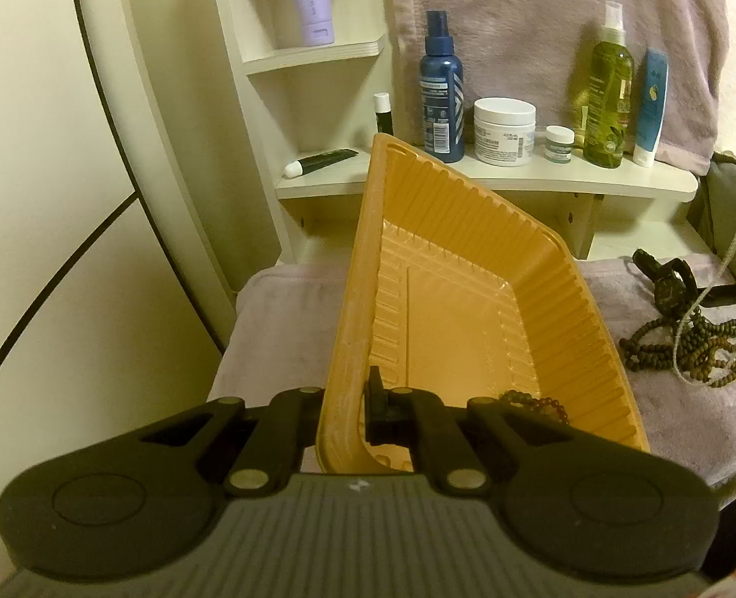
1. Which object, the surface at (560, 153) or the surface at (199, 270), has more distance to the camera? Answer in a sentence.
The surface at (199, 270) is the more distant one.
2. Tell which is farther away: the surface at (386, 336) or the surface at (71, 205). Answer in a sentence.
The surface at (71, 205) is further.
3. How far off is the surface at (422, 216) from whoever took this picture, in cm? Round it. Tell me briefly.
31 cm or so.
4. What's the depth of the surface at (101, 184) in this frame, in cm? Round it. Tell me briefly.
34 cm from the camera.
5. Given 80 cm, is the surface at (275, 137) nearer the camera than that? Yes or no?
Yes.
6. Straight-line distance, the surface at (71, 205) to the surface at (422, 216), in cm? Round it. Tell me briefly.
Just about 37 cm.
7. Please compute the straight-line distance between the surface at (386, 336) and the surface at (560, 153). Measure in cm. Round it. Tell me briefly.
Approximately 27 cm.
